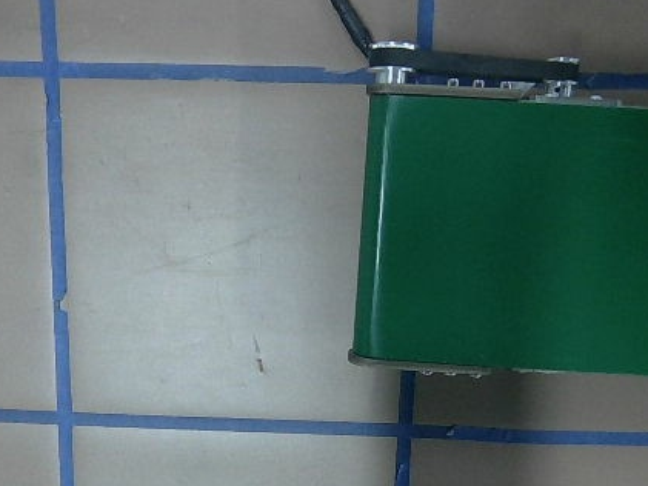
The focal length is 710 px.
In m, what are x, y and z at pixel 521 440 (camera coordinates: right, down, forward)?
(0.137, 0.138, 0.492)

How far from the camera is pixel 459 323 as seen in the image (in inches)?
16.00

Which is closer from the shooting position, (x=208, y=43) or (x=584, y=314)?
(x=584, y=314)

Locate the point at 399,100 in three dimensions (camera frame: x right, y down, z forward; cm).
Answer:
(4.0, -7.6, 39.3)

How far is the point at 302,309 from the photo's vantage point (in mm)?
482

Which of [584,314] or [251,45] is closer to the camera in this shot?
[584,314]

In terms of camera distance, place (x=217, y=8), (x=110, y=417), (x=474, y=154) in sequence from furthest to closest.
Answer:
(x=110, y=417), (x=217, y=8), (x=474, y=154)

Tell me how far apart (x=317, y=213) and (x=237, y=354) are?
0.112 m

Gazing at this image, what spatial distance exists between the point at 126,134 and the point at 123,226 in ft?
0.199

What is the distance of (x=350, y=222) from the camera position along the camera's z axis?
474 mm

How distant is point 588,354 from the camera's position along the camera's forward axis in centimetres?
40.8

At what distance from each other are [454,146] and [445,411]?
194mm

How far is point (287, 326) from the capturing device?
0.483m

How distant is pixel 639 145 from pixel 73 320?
370mm

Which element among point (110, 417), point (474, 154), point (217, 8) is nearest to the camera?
point (474, 154)

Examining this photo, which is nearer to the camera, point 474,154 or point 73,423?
point 474,154

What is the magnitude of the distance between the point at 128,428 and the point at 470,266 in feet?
0.872

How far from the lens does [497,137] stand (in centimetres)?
39.5

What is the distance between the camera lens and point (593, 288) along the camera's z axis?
40.6 centimetres

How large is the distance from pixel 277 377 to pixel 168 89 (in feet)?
0.671

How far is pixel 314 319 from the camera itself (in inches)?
19.00

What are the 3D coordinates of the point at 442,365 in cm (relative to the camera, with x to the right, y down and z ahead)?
(6.8, 7.0, 40.8)

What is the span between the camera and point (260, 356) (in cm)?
48.6
